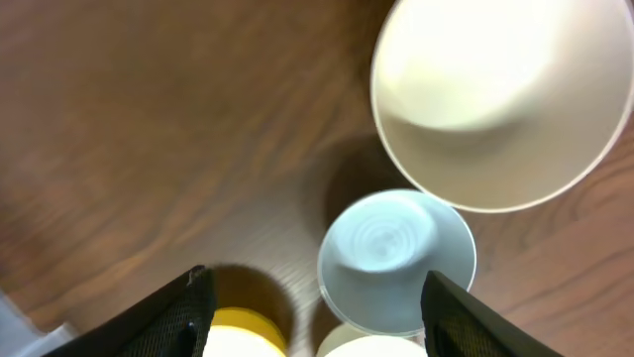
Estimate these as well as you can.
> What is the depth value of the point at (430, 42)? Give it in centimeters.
The point at (430, 42) sits 26.0 centimetres from the camera.
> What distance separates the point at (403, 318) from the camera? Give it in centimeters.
The point at (403, 318) sits 27.2 centimetres from the camera.
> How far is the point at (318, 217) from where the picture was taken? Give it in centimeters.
The estimated depth of the point at (318, 217) from the camera is 28.5 centimetres.
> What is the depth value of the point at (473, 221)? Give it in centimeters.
Seen from the camera, the point at (473, 221) lies at a depth of 28.8 centimetres.
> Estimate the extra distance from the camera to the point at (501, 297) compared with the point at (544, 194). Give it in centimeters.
From the camera, the point at (501, 297) is more distant than the point at (544, 194) by 8.5 centimetres.
